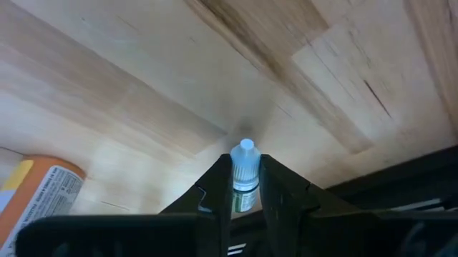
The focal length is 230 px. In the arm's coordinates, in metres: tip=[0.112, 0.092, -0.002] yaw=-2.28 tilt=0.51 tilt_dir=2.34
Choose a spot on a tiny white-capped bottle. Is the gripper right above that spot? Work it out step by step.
Tiny white-capped bottle: at (245, 153)
Where the gripper would land: (250, 167)
Error right in the image ≈ -0.003 m
Error up in the image ≈ 0.009 m
Image right, in the arm's axes = (cos(yaw), sin(yaw)) = (cos(-2.28), sin(-2.28)) = (-0.651, -0.759)
Image up, in the arm's axes = (-sin(yaw), cos(yaw)) = (0.759, -0.651)
Move = error right * image right + error up * image up = -0.003 * (-0.651, -0.759) + 0.009 * (0.759, -0.651) = (0.009, -0.004) m
New position = tip + move = (0.112, 0.092) + (0.009, -0.004) = (0.121, 0.088) m
Length of the move = sqrt(0.009^2 + (-0.004)^2) = 0.010 m
Lined up (within 0.02 m)? 0.010 < 0.02, so yes
